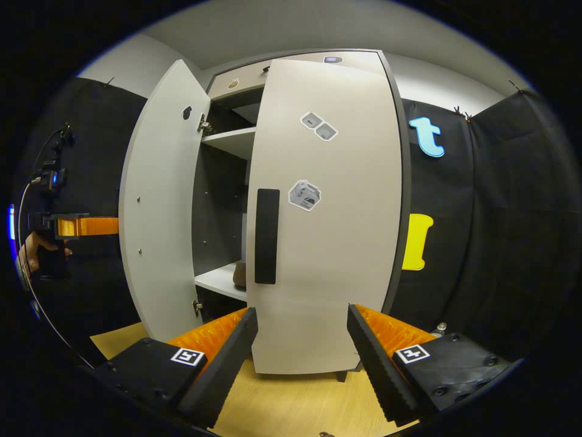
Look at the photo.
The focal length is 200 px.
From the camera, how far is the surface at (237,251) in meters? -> 0.727m
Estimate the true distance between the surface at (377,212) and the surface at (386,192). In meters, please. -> 0.043m
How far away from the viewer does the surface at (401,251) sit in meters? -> 0.300m
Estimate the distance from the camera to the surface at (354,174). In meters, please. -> 0.299m
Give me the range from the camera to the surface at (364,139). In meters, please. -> 0.294m
